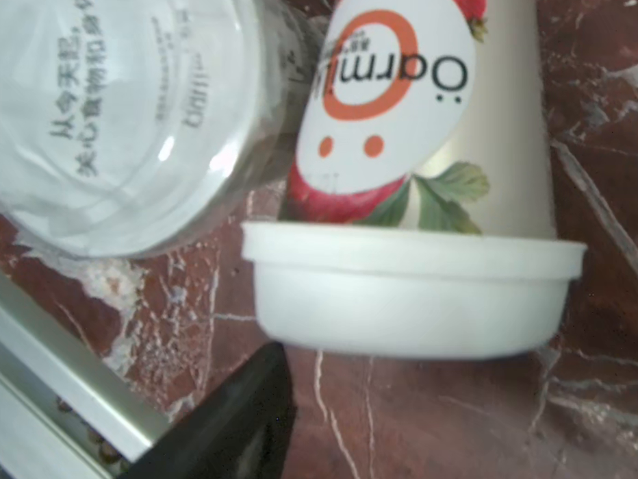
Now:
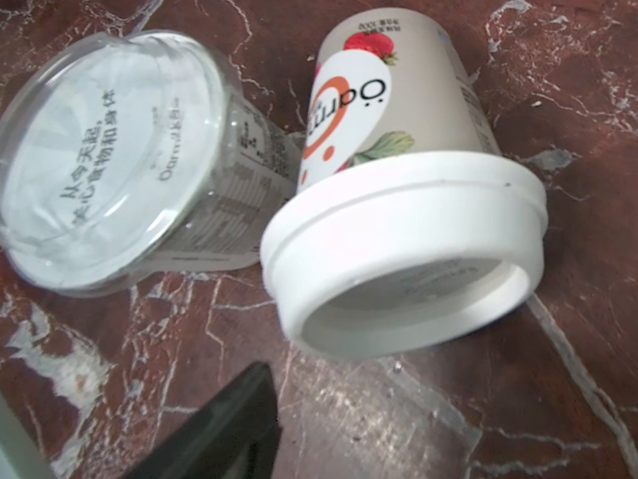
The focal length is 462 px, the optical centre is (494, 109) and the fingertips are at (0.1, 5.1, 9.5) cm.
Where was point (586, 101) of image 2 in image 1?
out of view
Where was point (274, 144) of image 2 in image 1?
[309, 48]
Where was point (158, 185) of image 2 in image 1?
[187, 132]
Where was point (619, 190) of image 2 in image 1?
out of view
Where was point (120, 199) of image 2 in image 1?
[140, 149]
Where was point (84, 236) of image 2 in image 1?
[102, 194]
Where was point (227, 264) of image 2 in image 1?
[267, 184]
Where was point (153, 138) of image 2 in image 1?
[165, 64]
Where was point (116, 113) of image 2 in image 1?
[97, 19]
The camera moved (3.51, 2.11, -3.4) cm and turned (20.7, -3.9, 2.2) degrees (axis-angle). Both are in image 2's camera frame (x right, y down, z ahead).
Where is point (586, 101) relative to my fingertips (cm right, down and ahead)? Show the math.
In image 1: out of view, so can't triangulate
Estimated depth: about 16.9 cm
Right of the camera = (x - centre x) * depth / focal length = (586 - 494) * 16.9 / 462 = 3.4 cm
Down from the camera = (y - centre y) * depth / focal length = (101 - 109) * 16.9 / 462 = -0.3 cm
Offset = (right, down, depth) - fingertips = (3.4, -0.3, 16.9) - (0.1, 5.1, 9.5) = (3.3, -5.4, 7.4) cm
Would closing now pinch that exact spot? no
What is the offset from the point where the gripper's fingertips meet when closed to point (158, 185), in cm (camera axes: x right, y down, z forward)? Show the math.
In image 1: (187, 132)
Lens distortion: small
With the camera's turn undone = (187, 132) rotated by (-20.7, 3.9, -2.2) degrees = (210, 318)
Parallax in y = 318 - 185 = 133 px
Pixels from centre = 318 - 109 = 209 px
Depth = (focal length * move down - pixels from centre * move ahead) / parallax = (462 * 2.11 - 209 * (-3.4)) / 133 = (974.82 - (-710.6)) / 133 = 1685.42 / 133 = 12.7 cm
Right of the camera = (x - centre x) * depth / focal length = (158 - 494) * 12.7 / 462 = -9.2 cm
Down from the camera = (y - centre y) * depth / focal length = (185 - 109) * 12.7 / 462 = 2.1 cm
Offset = (right, down, depth) - fingertips = (-9.2, 2.1, 12.7) - (0.1, 5.1, 9.5) = (-9.3, -3.0, 3.2) cm
Would closing now pinch that exact spot? no
